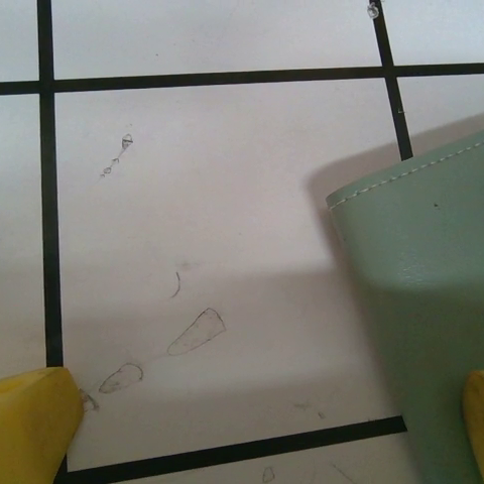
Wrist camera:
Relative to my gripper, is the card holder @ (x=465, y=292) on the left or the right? right
